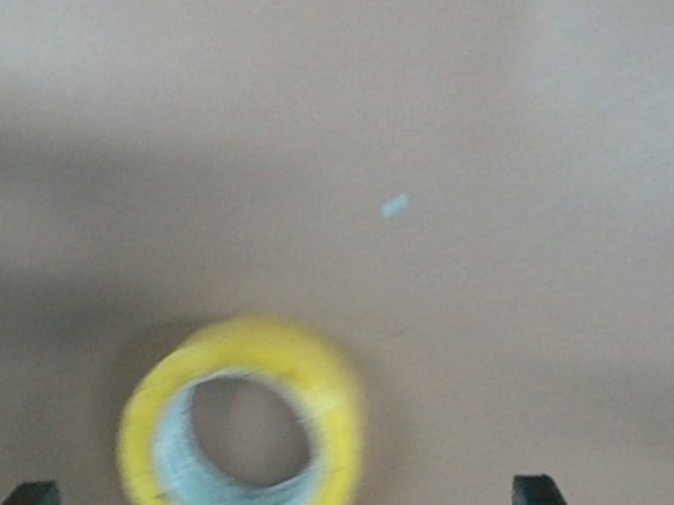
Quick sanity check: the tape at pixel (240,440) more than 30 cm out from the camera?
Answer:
yep
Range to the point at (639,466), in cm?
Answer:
about 39.5 cm
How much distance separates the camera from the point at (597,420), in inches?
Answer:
about 15.5 in
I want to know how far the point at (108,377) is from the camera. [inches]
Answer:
about 16.3 in
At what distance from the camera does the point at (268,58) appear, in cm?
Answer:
about 38.4 cm
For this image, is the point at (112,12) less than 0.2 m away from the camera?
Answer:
nope
